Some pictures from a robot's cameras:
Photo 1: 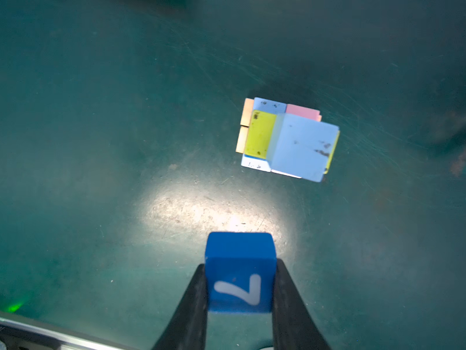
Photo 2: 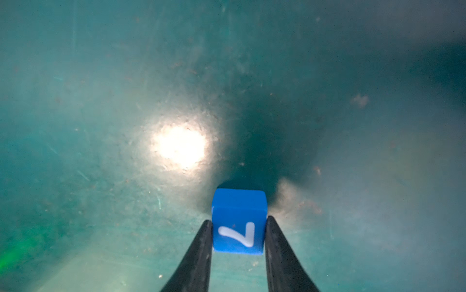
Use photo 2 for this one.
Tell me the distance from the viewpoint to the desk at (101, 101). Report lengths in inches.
3.5 inches
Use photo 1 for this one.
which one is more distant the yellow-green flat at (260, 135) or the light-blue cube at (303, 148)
The yellow-green flat
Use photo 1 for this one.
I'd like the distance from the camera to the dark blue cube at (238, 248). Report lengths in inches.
3.3 inches
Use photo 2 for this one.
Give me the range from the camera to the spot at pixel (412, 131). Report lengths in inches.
3.3 inches
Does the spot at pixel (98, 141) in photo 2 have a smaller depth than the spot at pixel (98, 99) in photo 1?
Yes
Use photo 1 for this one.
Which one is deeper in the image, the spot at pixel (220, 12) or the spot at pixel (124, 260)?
The spot at pixel (124, 260)
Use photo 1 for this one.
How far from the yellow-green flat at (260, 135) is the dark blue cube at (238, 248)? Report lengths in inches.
3.0 inches
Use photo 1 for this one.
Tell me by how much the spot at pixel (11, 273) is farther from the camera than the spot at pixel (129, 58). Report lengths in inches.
3.1 inches
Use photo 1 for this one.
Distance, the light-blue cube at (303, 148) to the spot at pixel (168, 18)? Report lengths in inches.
7.2 inches
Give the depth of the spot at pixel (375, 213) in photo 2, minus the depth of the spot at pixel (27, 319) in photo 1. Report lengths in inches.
-7.7 inches
